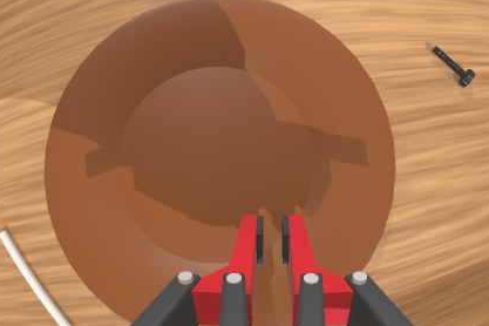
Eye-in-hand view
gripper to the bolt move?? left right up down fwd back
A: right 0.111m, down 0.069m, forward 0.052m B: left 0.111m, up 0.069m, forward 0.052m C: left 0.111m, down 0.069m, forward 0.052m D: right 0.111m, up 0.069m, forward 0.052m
D
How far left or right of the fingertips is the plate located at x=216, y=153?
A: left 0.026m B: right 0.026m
A
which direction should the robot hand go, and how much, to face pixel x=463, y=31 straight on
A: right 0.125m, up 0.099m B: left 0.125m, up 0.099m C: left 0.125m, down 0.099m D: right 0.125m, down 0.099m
A
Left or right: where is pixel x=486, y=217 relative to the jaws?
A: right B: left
A
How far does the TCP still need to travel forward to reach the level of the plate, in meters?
0.023m
